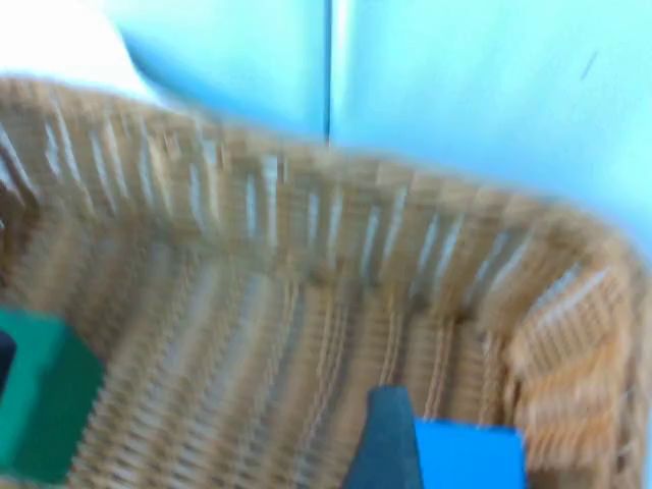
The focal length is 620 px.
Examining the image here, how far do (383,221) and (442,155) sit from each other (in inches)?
3.07

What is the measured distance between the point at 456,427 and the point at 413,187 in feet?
0.289

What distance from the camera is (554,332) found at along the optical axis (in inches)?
9.85

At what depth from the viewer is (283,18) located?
0.283 meters

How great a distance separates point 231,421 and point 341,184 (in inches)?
4.28

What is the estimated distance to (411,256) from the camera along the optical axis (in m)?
0.264

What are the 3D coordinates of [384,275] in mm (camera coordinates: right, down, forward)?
(27, 6, 280)

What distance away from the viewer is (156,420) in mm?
261

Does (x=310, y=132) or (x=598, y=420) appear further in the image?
(x=310, y=132)

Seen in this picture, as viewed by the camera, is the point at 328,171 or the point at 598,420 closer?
the point at 598,420

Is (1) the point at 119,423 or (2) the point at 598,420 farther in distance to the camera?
(1) the point at 119,423

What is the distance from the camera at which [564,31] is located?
227 millimetres

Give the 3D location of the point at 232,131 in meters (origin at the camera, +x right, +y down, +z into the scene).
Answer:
(-0.036, -0.052, 0.248)

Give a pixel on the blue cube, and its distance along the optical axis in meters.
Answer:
[469, 459], 0.198 meters

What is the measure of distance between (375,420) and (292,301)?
0.185m

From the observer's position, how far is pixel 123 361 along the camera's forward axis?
0.273 meters

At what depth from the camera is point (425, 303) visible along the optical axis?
0.931ft

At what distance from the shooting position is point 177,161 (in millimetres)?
259
